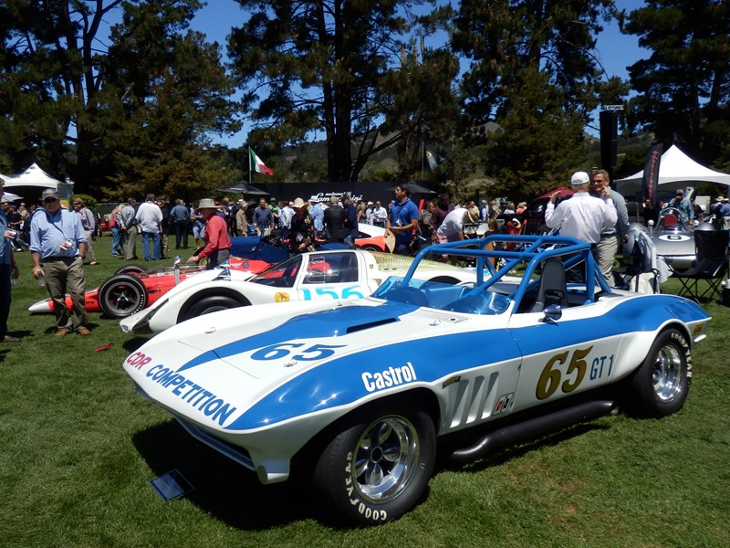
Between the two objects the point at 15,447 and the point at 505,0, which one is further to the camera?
the point at 505,0

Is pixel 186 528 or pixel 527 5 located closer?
pixel 186 528

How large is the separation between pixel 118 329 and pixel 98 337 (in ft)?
1.50

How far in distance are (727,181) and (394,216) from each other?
13.2m

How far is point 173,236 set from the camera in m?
28.2

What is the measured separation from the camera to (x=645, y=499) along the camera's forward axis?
3381 mm

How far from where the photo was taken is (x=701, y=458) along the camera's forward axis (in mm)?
3883

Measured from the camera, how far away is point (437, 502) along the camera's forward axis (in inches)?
131

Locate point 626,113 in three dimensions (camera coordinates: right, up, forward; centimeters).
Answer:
(1648, 1010, 3809)

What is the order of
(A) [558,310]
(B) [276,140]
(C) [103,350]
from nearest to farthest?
(A) [558,310] < (C) [103,350] < (B) [276,140]

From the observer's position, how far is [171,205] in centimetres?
3322

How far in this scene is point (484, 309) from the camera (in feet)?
12.7

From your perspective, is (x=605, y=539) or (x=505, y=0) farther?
(x=505, y=0)

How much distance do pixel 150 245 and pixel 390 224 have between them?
8489 mm

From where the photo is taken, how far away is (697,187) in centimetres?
3725

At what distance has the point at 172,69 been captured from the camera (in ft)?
120

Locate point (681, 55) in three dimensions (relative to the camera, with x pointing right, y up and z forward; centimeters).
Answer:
(1913, 1322, 3656)

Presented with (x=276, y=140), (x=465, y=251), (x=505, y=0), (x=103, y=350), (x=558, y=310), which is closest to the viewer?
(x=558, y=310)

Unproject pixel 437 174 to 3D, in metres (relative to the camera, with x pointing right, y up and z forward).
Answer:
(3.98, 5.44, 33.19)

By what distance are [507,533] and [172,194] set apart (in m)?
32.7

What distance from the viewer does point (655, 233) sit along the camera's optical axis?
1184cm

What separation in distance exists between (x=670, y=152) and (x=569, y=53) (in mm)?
18136

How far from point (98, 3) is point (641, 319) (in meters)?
38.6
